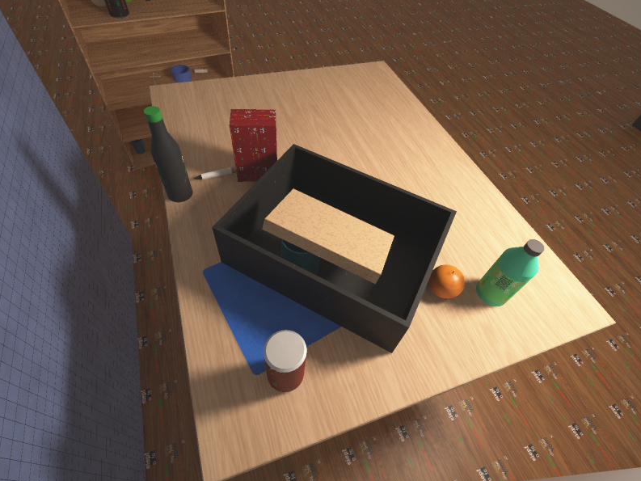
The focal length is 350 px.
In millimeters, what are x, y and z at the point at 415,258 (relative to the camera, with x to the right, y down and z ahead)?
(216, 40, 809)

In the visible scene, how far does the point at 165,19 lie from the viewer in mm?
1718

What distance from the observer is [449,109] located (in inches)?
99.16

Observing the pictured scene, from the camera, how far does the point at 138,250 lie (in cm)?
161.9

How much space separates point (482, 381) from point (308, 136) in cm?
113.3

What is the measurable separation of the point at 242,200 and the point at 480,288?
0.533m

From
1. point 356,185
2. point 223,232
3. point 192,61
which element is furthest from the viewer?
point 192,61

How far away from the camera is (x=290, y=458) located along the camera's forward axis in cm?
117.4

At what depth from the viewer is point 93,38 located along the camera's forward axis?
5.394ft

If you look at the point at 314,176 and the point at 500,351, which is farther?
the point at 314,176

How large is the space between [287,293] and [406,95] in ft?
2.892

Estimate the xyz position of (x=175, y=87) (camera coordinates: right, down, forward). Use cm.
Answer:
(-47.3, -49.9, 115.7)

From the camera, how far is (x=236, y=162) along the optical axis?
86.9cm

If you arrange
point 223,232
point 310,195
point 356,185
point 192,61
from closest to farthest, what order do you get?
point 223,232
point 356,185
point 310,195
point 192,61

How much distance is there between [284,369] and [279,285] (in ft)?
0.697

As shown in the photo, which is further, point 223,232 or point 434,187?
point 434,187

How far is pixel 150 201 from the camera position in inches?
70.78

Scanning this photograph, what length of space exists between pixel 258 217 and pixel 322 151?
1.060 feet

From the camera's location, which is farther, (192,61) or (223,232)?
(192,61)

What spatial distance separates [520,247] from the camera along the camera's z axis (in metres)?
0.663

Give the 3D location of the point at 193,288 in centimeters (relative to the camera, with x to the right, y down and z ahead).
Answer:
(-26.1, 9.8, 72.6)

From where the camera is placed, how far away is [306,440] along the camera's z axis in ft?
1.890

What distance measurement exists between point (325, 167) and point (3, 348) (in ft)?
2.290
